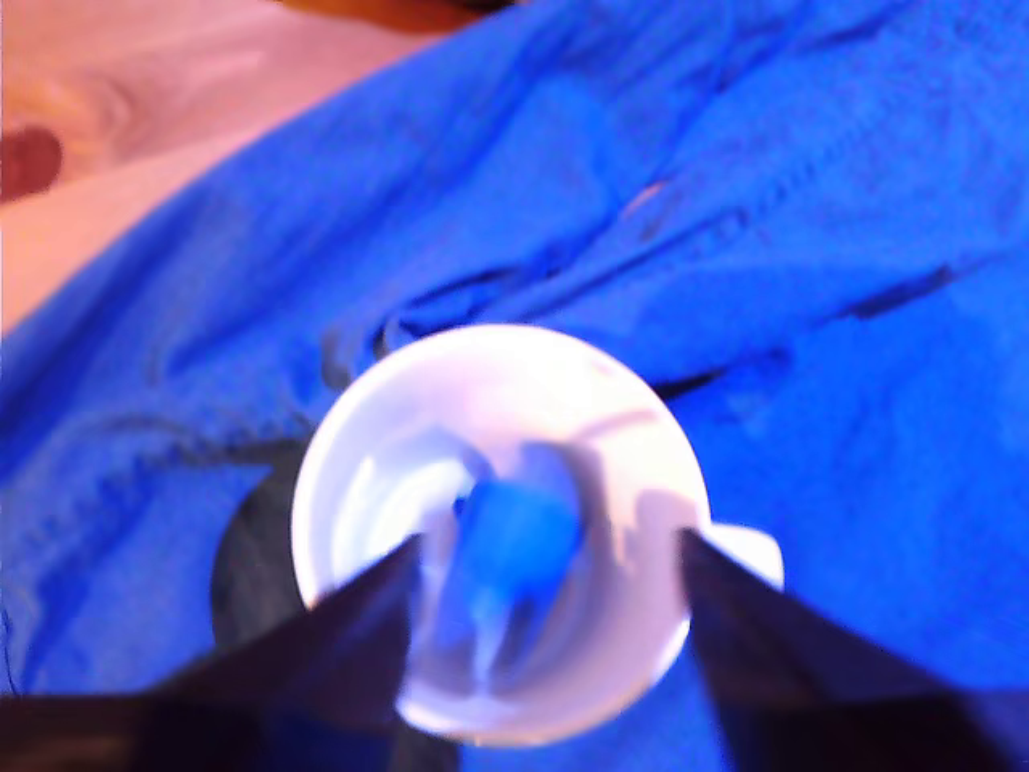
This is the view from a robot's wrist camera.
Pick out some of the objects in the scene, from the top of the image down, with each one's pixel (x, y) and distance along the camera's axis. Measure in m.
1. blue cloth: [804, 224], 0.228 m
2. blue object: [518, 542], 0.138 m

